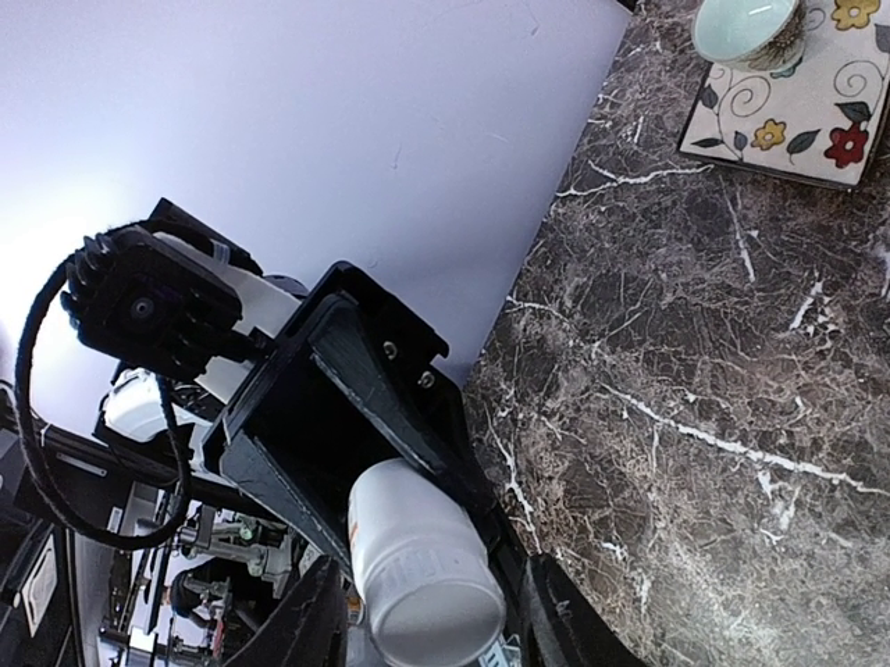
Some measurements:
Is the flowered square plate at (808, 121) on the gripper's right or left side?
right

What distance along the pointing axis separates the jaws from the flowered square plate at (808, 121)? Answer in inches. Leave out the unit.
9.7

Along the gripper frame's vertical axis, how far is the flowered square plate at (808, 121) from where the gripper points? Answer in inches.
up: 4.8

